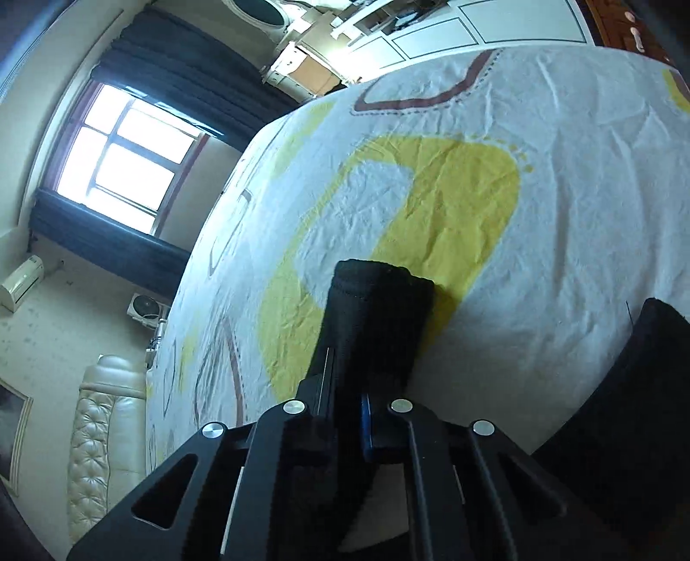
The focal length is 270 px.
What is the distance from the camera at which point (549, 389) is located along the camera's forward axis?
0.083 meters

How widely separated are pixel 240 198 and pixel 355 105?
1.652 feet

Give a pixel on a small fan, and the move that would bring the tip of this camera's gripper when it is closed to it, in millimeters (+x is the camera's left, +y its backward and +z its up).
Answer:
[147, 309], offset (2164, -2073, -174)

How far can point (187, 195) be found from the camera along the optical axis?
2.428 metres

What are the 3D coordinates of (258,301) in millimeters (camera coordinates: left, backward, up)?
(118, -324, -15)

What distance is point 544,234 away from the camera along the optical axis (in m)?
0.106

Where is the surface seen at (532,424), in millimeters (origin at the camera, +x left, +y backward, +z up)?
(-78, -83, -58)

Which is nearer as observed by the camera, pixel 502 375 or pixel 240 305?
pixel 502 375

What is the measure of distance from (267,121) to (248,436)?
10.079 feet

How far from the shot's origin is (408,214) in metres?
0.184

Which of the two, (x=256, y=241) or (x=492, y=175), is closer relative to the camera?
(x=492, y=175)

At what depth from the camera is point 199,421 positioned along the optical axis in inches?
14.79

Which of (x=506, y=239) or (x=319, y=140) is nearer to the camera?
(x=506, y=239)

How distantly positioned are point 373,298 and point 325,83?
2633mm

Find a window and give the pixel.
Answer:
(125, 160)

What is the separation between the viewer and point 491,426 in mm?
66

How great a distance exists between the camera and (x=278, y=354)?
246mm

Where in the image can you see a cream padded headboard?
[104, 432]

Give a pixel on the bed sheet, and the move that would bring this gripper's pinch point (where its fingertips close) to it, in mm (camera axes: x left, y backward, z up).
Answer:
(539, 194), offset (-104, 17, 89)

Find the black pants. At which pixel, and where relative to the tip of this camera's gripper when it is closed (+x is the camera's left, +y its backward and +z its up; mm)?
(380, 311), offset (-13, 6, 26)

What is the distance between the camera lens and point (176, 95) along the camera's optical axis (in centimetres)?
171.3

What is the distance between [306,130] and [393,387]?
0.562 metres
